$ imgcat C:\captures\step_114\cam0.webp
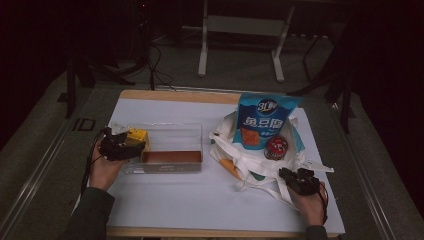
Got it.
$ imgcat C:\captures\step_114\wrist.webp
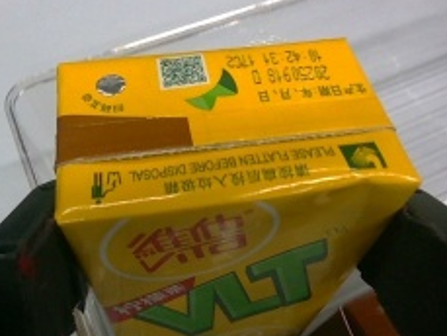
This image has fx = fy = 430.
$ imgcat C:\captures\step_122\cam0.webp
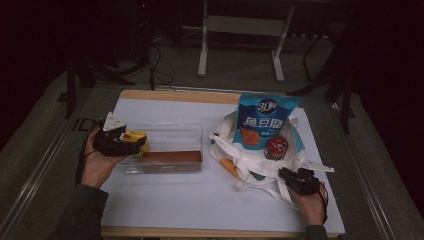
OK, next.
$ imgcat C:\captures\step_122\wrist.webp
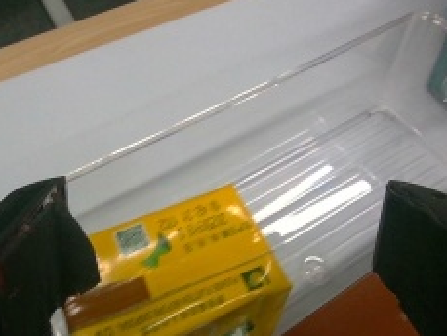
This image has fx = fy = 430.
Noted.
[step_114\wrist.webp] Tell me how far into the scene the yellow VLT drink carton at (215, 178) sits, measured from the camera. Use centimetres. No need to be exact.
approximately 7 centimeters
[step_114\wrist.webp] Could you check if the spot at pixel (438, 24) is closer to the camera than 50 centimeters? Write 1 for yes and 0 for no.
1
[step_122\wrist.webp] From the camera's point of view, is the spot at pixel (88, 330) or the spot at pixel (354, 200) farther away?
the spot at pixel (354, 200)
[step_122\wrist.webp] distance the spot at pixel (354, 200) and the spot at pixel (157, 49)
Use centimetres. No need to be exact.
approximately 21 centimeters
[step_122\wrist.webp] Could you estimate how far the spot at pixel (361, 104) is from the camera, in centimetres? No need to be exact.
approximately 33 centimeters
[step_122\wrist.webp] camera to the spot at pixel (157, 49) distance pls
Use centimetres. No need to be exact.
approximately 37 centimeters
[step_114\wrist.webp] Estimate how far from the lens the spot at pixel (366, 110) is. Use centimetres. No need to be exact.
approximately 8 centimeters
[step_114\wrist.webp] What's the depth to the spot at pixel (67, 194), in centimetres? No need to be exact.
approximately 7 centimeters
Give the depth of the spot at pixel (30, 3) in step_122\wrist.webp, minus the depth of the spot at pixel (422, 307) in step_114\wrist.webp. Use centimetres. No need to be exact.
147 centimeters
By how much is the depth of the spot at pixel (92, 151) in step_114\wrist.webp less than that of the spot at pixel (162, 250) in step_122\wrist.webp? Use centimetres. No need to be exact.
6 centimeters
